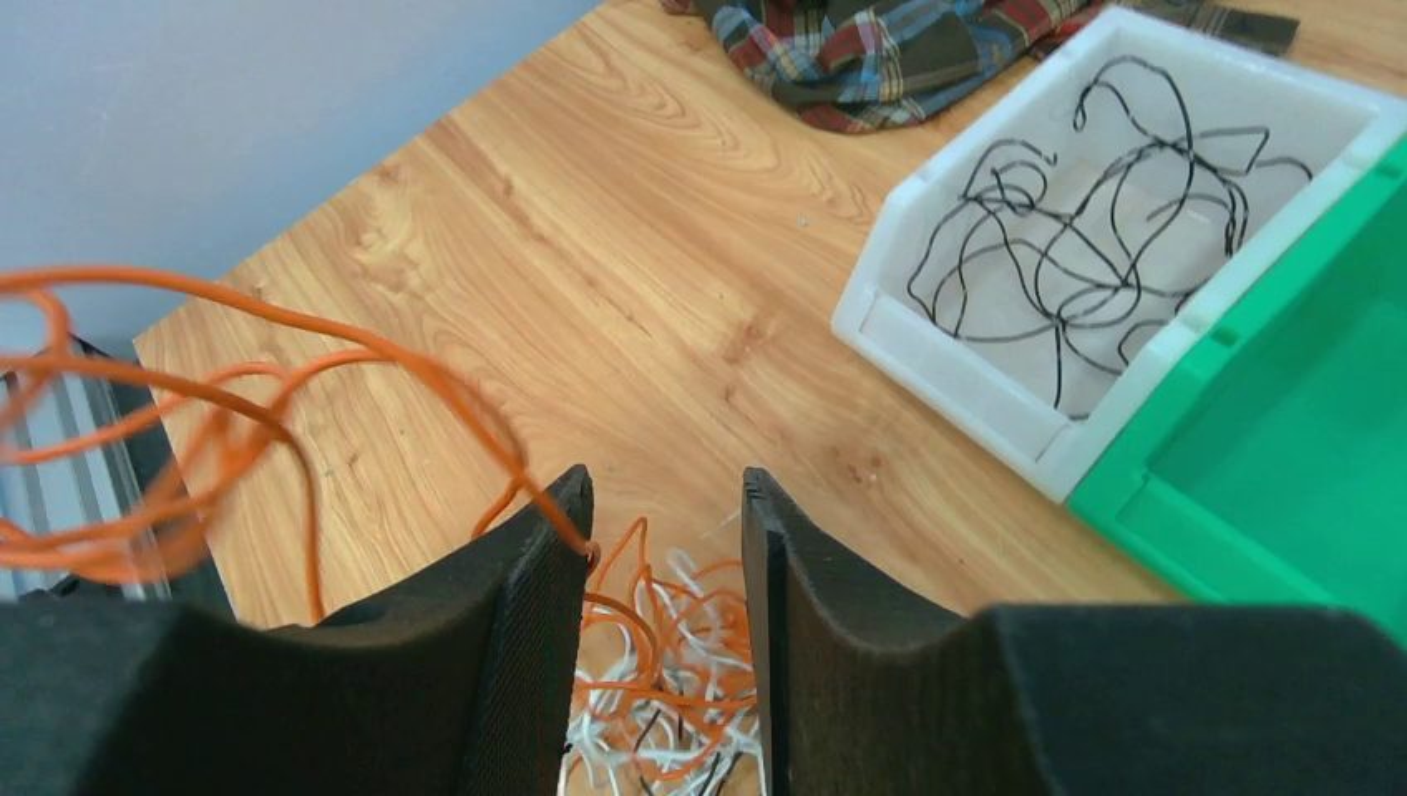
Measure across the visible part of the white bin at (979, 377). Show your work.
True size ≈ 18.6 cm
Edges: (925, 401), (1253, 51)
Apparent size = √((1253 - 925)² + (401 - 51)²) = 480 px
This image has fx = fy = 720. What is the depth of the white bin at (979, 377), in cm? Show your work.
Distance = focal length · true size / apparent size = 720 · 18.6 / 480 = 27.9 cm
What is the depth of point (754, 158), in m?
0.428
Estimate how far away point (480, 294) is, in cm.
42.5
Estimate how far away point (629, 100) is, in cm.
48.4
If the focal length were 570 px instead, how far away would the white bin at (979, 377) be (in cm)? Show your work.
Distance = focal length · true size / apparent size = 570 · 18.6 / 480 = 22.1 cm
